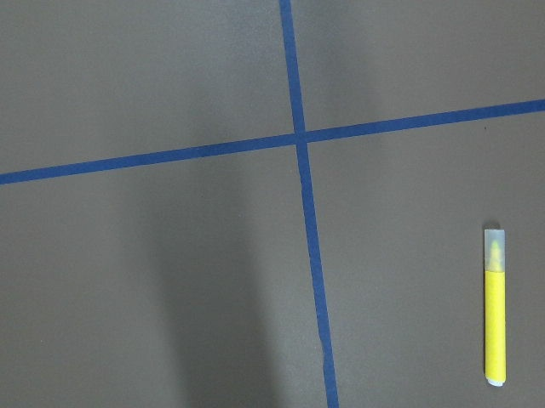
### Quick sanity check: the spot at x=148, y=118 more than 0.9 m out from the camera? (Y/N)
N

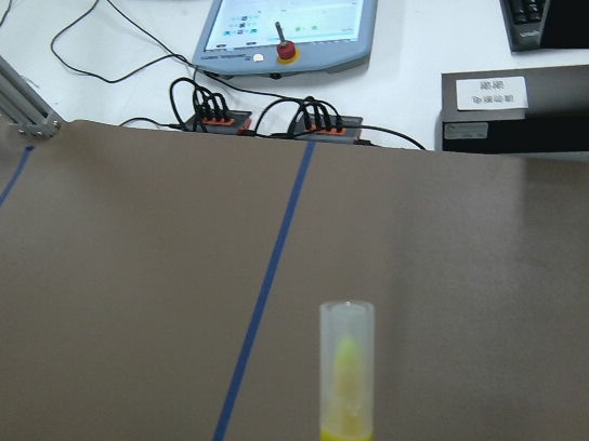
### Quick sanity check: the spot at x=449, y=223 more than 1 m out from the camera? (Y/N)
N

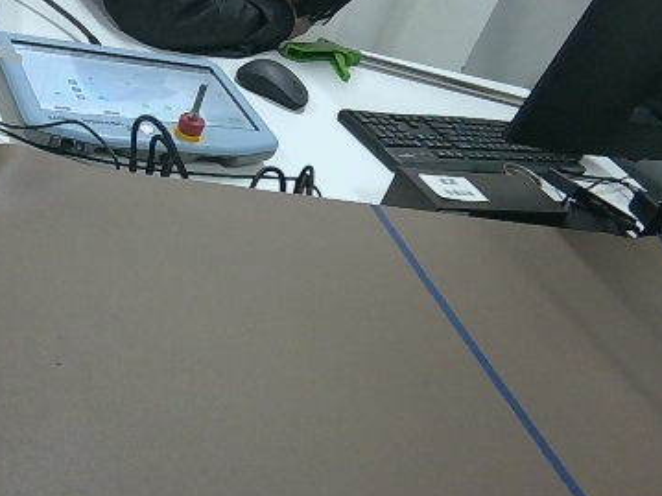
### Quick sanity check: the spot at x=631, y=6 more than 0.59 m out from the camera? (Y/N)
Y

